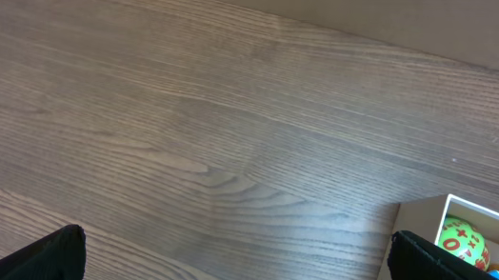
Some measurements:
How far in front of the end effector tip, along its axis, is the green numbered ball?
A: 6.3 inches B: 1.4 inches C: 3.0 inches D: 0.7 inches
A
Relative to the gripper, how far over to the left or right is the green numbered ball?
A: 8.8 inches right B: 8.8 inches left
A
